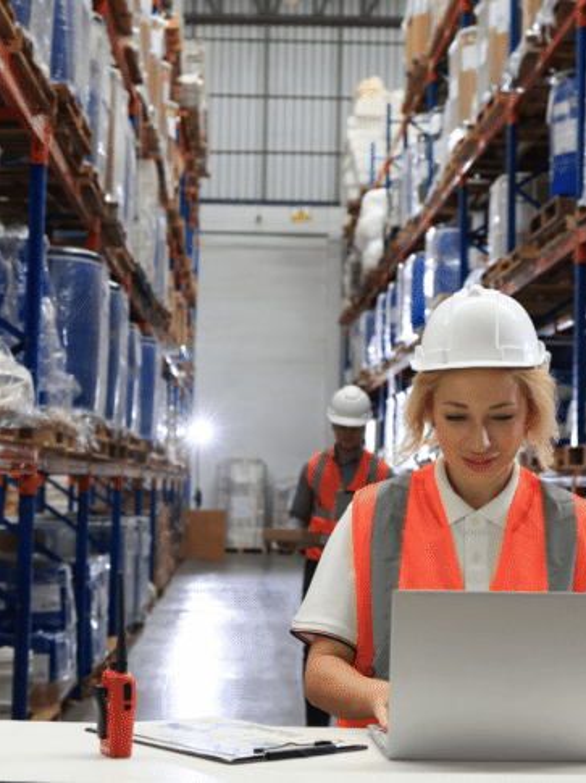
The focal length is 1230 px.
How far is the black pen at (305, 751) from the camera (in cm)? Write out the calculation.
Edge pixels: (260, 753), (345, 745)
Real span across the line of sight ≈ 14.1 cm
Span in pixels = √((345 − 260)² + (753 − 745)²) = 85 px
Distance = focal length × real span ÷ span in pixels = 1230 × 14.1 ÷ 85 = 204.0 cm
